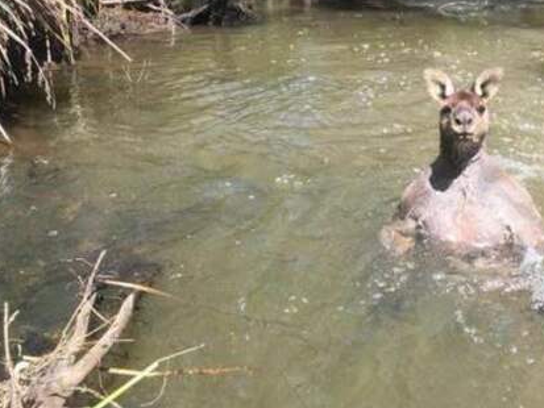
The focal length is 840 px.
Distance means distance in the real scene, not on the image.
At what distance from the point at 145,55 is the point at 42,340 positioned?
21.6ft

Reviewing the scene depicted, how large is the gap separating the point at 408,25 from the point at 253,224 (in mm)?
7700

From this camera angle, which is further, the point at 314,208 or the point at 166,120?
the point at 166,120

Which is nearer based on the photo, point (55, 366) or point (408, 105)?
point (55, 366)

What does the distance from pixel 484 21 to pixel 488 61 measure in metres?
3.11

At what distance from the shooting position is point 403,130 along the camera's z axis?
23.1 ft

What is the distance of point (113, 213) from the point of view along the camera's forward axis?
5.29 m

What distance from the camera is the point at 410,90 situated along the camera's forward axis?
830 centimetres

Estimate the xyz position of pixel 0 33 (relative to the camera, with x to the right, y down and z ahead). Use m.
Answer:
(-2.02, -1.27, 6.29)

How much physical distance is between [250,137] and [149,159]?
0.94 m

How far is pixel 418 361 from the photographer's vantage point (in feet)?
11.8

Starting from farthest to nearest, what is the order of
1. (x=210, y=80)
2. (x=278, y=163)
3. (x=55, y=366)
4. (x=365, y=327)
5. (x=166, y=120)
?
(x=210, y=80)
(x=166, y=120)
(x=278, y=163)
(x=365, y=327)
(x=55, y=366)

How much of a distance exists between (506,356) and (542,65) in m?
6.41

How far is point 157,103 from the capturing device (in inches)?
312

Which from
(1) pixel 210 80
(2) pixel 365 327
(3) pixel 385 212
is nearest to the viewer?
(2) pixel 365 327

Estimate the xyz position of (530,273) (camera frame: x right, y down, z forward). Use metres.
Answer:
(1.31, 0.35, 4.21)

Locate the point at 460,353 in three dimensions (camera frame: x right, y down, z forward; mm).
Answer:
(823, 653, 3644)

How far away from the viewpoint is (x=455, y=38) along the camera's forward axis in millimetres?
10867

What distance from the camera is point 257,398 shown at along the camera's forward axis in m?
3.37

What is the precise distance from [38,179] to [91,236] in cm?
118

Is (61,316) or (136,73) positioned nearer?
(61,316)

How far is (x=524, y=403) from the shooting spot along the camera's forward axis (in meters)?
3.28

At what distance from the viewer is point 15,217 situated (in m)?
5.23
